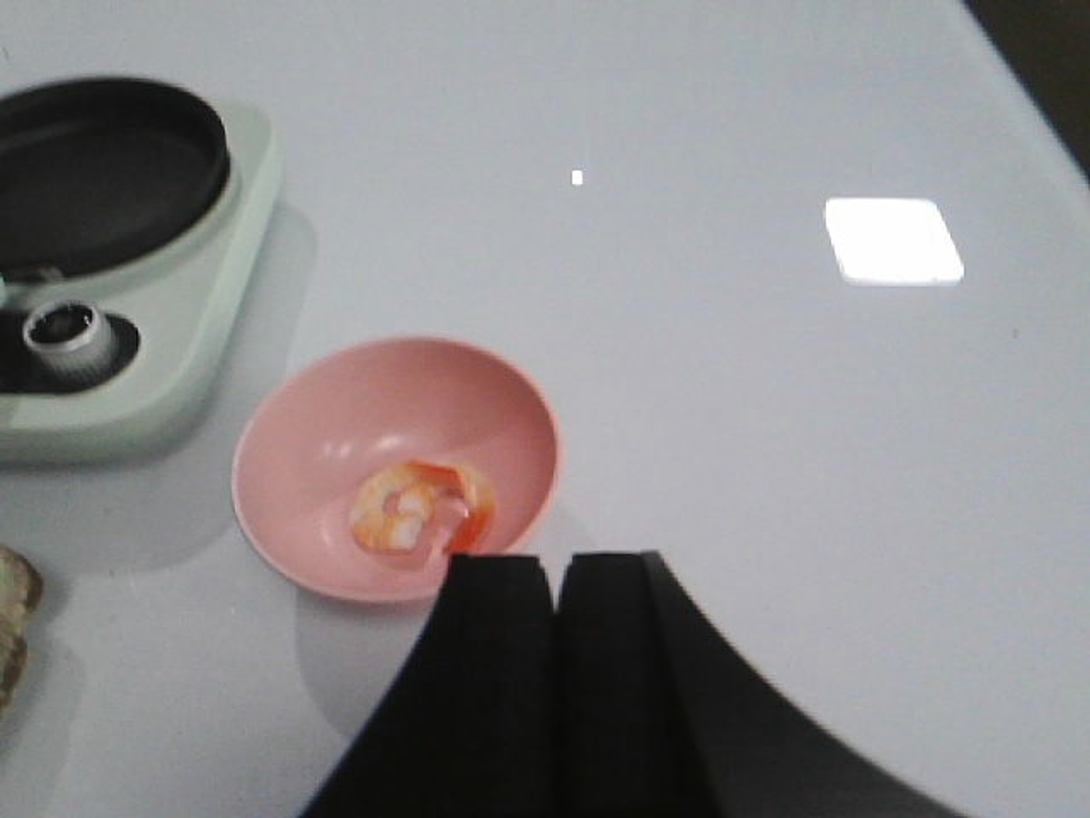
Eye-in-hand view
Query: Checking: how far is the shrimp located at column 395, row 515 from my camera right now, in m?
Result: Approximately 0.375 meters.
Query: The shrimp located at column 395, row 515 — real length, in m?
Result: I'd put the shrimp located at column 395, row 515 at 0.064 meters.
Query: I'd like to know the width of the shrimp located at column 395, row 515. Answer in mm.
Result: About 38 millimeters, judging by the image.
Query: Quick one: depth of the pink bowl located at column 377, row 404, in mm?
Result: About 396 millimeters from the camera.
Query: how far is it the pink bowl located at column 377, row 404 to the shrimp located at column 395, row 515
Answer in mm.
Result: Roughly 55 millimeters.
